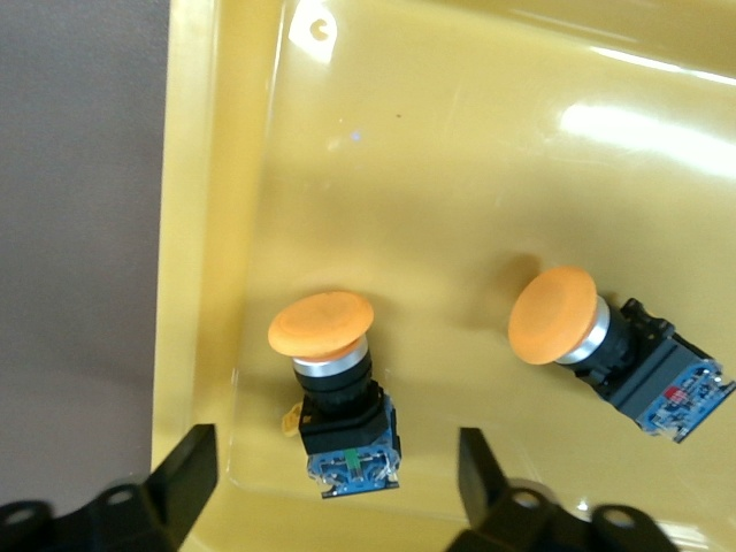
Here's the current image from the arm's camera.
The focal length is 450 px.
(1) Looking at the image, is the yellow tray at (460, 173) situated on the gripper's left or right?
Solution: Right
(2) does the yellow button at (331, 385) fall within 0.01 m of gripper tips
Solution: No
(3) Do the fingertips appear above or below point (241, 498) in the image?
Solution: Above
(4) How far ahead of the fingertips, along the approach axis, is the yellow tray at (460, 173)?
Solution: 1.4 cm
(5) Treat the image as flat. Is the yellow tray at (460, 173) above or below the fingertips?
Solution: Above
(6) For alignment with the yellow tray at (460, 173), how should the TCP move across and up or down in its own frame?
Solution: Right: 4.4 cm, then up: 9.8 cm
